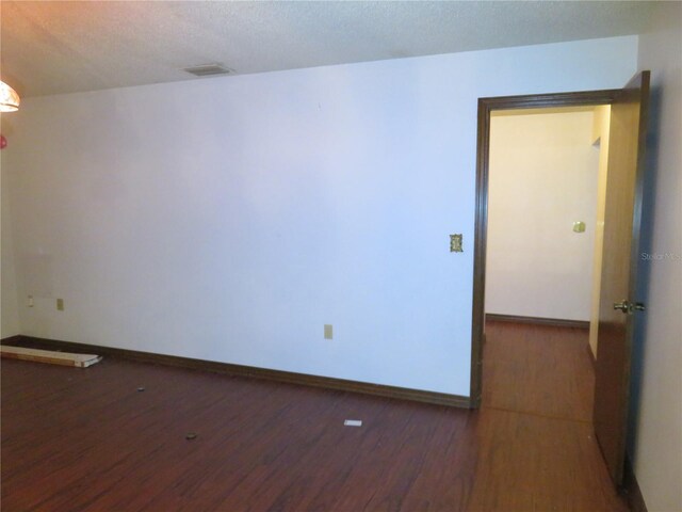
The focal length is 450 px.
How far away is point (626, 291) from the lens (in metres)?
2.08

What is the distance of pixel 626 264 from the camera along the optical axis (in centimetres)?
210

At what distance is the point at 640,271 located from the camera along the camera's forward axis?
2.23 metres

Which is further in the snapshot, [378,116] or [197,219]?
[197,219]

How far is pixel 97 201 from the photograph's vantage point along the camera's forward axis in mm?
4113

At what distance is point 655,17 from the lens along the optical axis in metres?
2.16

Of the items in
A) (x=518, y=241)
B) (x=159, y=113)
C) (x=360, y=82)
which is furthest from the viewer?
(x=518, y=241)

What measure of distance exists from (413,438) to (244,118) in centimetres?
259

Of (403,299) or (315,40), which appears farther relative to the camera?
(403,299)

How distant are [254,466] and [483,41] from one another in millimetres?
2747

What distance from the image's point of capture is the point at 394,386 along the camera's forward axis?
3289 millimetres

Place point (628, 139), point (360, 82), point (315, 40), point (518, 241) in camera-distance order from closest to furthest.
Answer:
point (628, 139) → point (315, 40) → point (360, 82) → point (518, 241)

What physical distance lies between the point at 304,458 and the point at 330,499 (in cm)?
39

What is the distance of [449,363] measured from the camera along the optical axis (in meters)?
3.14

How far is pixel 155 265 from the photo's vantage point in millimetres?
3965

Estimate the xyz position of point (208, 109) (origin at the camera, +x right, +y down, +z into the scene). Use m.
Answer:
(-1.06, -1.17, 3.58)

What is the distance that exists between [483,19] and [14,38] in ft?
8.74

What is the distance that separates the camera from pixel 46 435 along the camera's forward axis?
276 centimetres

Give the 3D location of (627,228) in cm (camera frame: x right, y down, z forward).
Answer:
(133, -13, 208)

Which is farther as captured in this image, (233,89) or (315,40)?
(233,89)

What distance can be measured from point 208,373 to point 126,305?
1.07 meters

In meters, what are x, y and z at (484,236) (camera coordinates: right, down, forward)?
(0.94, -0.13, 2.95)

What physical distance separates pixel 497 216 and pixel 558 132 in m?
1.11
